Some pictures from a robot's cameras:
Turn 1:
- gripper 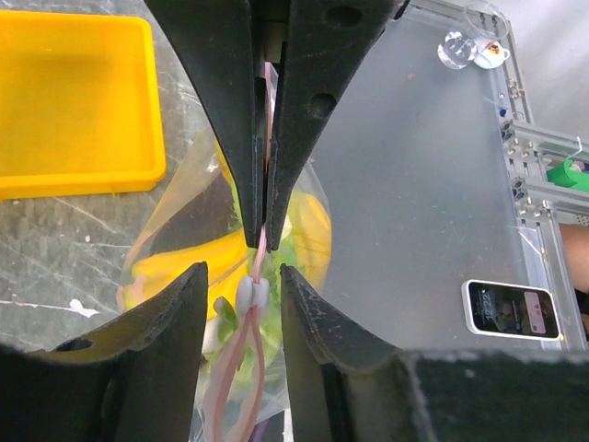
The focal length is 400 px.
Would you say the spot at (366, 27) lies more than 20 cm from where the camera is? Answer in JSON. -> {"value": false}
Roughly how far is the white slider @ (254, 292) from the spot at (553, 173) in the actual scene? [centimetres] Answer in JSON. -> {"value_cm": 77.7}
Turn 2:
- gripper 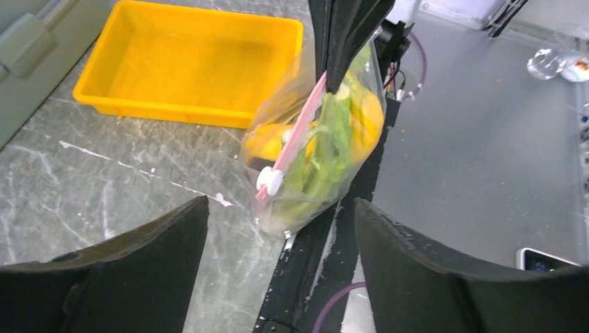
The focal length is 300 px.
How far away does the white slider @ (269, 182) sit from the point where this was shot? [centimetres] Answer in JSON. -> {"value_cm": 18.1}
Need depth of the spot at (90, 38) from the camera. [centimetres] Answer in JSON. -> {"value_cm": 59.6}
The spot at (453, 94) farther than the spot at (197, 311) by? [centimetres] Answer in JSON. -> {"value_cm": 20.7}
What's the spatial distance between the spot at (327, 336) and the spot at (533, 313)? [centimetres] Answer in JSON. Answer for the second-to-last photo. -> {"value_cm": 63.7}
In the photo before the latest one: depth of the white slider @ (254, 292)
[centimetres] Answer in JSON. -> {"value_cm": 15.3}
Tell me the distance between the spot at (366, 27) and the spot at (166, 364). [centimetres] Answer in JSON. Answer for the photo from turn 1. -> {"value_cm": 8.2}
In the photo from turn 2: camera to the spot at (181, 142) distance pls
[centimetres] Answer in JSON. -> {"value_cm": 53.9}
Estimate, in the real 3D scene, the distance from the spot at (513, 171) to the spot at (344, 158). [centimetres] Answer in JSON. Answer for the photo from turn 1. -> {"value_cm": 32.5}
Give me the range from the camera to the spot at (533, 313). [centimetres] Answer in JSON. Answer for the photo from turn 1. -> {"value_cm": 60.7}
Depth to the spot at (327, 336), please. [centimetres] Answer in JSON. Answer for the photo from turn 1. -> {"value_cm": 8.1}
